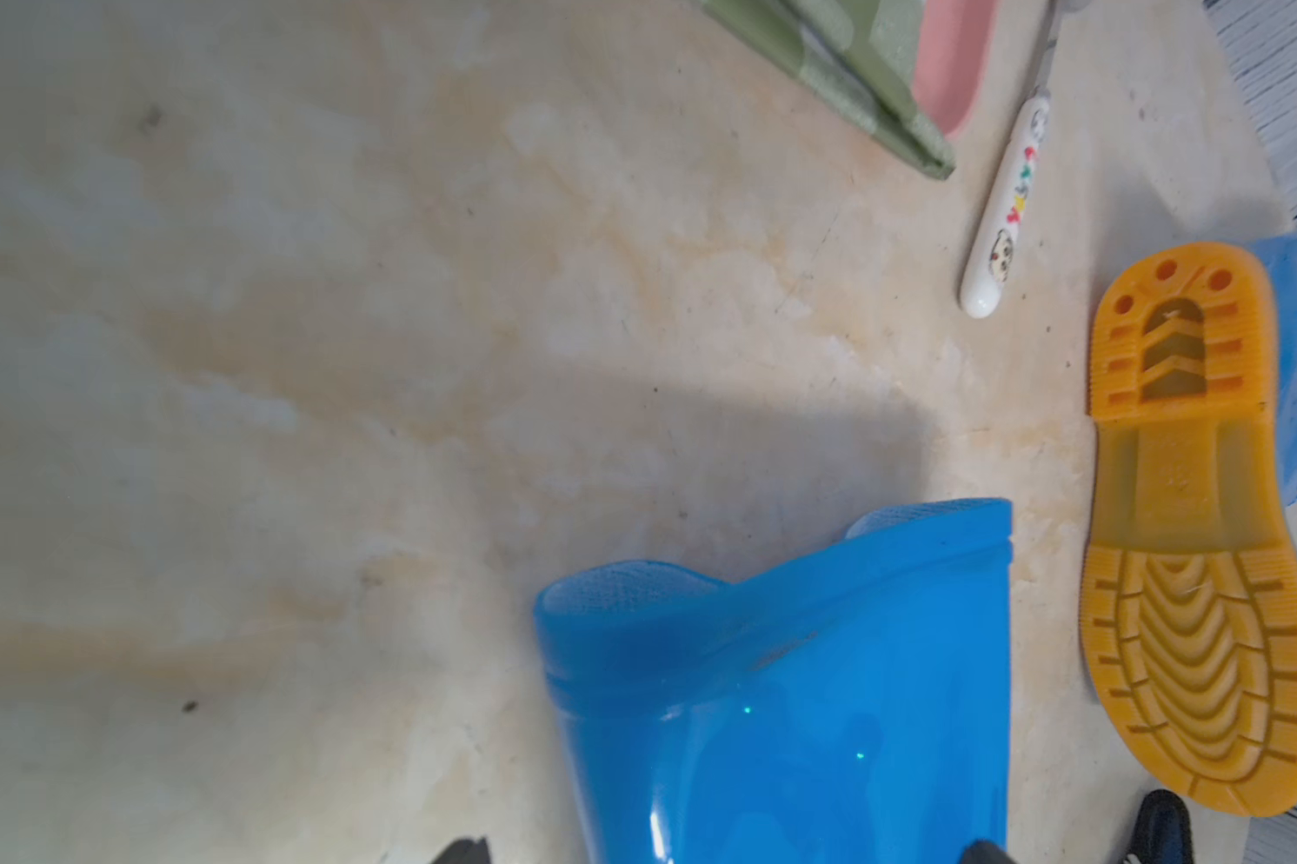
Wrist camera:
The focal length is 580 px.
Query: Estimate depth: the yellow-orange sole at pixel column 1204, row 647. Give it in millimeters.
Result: About 248 mm.
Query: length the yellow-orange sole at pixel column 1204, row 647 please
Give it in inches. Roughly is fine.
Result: About 9 in.
